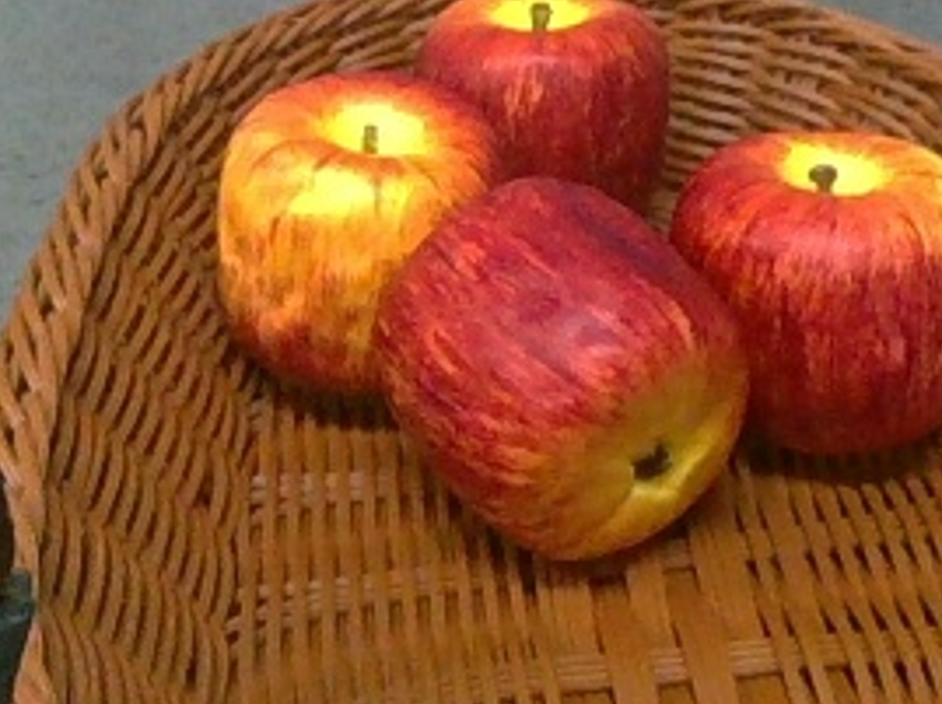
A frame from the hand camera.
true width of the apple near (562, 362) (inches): 3
